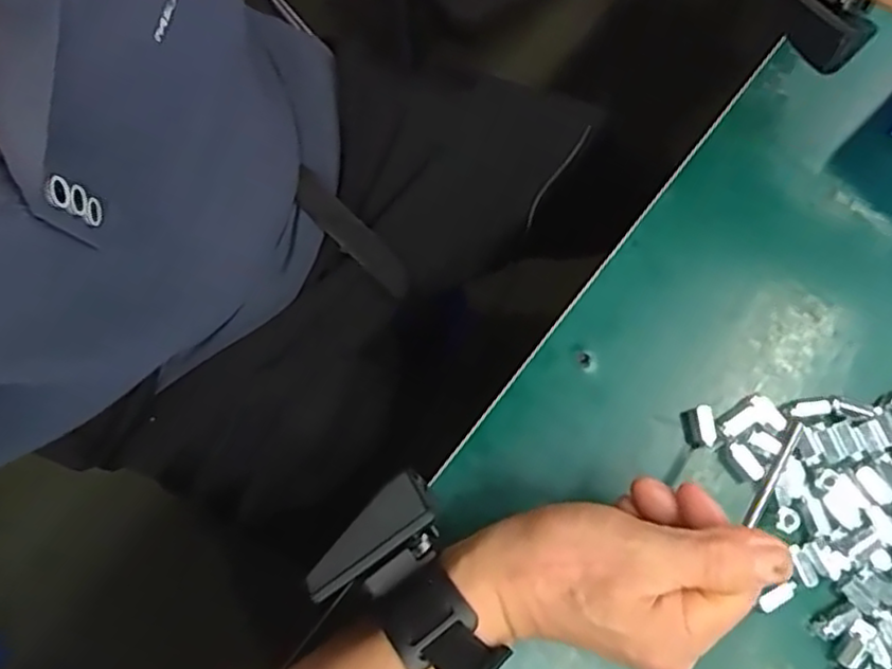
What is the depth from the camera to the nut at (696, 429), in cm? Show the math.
Edge pixels: (698, 405), (708, 447)
Real size across the line of sight ≈ 2.3 cm
Apparent size = √((708 − 698)² + (447 − 405)²) = 43 px
Focal length ≈ 720 px
Depth = focal length × real size / apparent size = 720 × 2.3 / 43 = 38.5 cm
